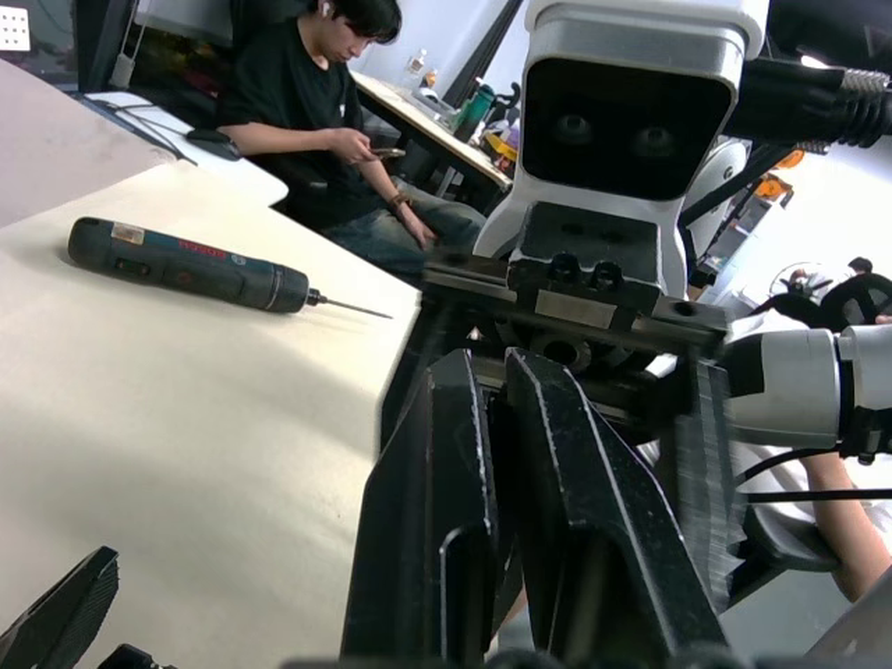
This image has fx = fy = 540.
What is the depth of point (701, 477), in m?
0.103
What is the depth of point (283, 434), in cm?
35.1
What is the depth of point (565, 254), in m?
0.126
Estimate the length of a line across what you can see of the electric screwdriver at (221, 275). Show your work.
Actual size ≈ 27.7 cm
Endpoints: (70, 238), (390, 317)
Size in the image = √((390 − 70)² + (317 − 238)²) = 330 px
